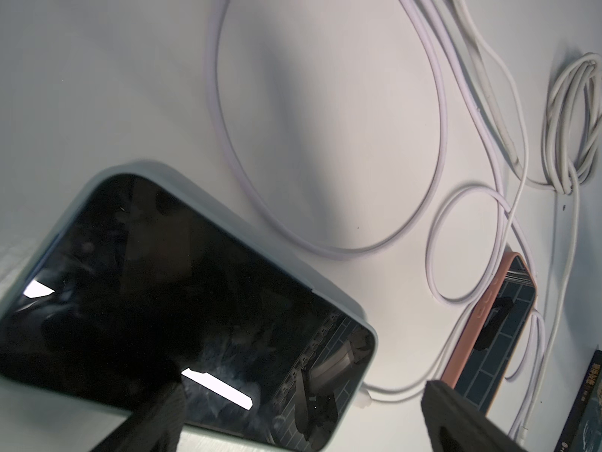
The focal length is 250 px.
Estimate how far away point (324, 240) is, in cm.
13.1
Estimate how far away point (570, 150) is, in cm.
27.6
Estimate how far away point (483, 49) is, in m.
0.180
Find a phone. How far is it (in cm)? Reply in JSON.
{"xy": [147, 300], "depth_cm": 9.2}
